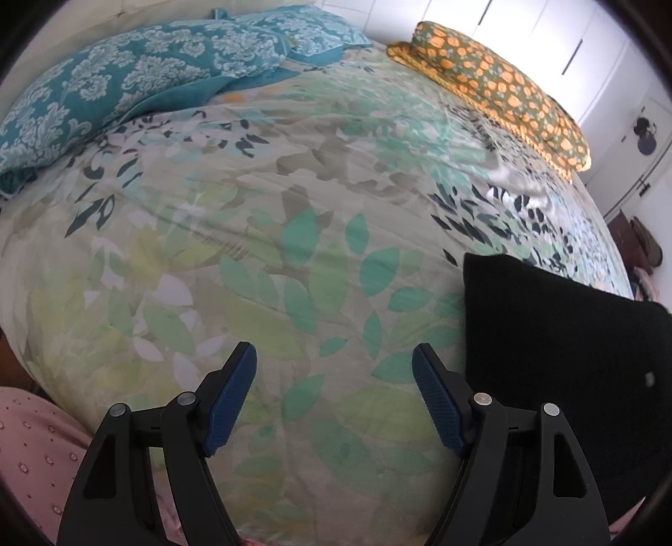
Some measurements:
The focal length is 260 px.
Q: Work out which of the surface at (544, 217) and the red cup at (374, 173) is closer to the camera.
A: no red cup in this image
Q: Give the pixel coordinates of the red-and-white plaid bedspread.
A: red-and-white plaid bedspread not visible
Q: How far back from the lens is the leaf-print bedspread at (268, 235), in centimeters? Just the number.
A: 21.9
